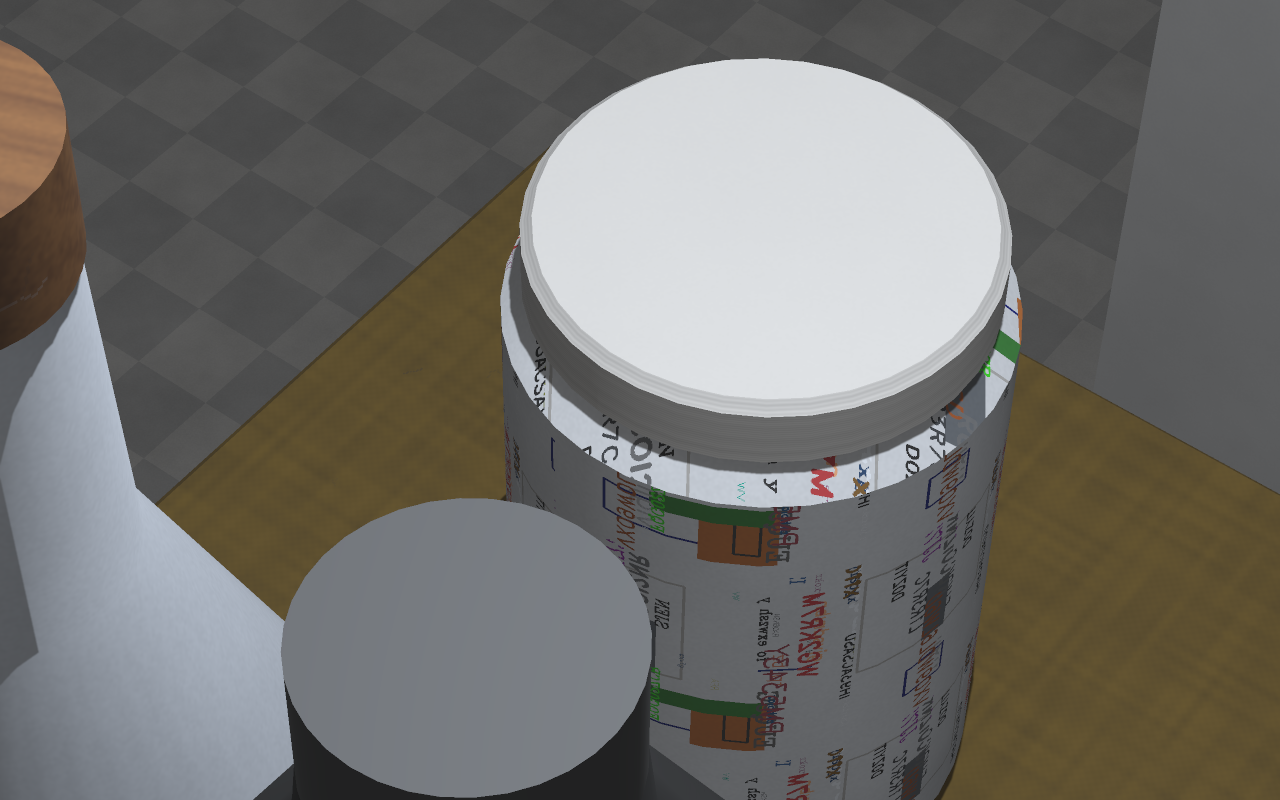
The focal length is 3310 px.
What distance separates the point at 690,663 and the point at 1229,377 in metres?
0.647

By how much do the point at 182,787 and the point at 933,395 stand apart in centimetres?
18.5

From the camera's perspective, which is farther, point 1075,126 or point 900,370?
point 1075,126

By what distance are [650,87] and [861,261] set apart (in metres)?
0.052

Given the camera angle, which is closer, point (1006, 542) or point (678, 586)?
point (678, 586)

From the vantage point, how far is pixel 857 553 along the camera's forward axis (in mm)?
538

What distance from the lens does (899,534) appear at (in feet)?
1.769

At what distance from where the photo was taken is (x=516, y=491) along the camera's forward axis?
567mm

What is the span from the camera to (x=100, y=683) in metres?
0.363

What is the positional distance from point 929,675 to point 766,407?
89 millimetres

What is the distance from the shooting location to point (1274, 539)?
0.672 m

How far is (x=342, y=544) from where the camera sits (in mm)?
274

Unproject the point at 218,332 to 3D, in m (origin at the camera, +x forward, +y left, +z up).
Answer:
(1.641, 0.209, 0.034)

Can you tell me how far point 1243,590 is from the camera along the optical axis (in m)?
0.663

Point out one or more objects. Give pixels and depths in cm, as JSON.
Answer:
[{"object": "jar", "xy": [774, 410], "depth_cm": 51.3}]

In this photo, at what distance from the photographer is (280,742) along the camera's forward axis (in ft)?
1.274

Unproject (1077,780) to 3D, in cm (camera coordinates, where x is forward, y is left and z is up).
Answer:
(63.3, -8.4, -7.3)

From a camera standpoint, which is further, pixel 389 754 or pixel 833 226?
pixel 833 226
